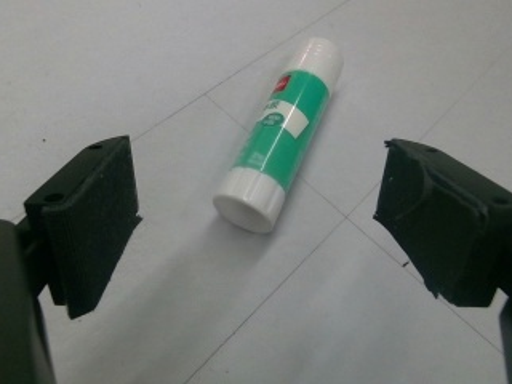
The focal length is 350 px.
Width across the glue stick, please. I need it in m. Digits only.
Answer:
0.023
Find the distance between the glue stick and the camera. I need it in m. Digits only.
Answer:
0.137
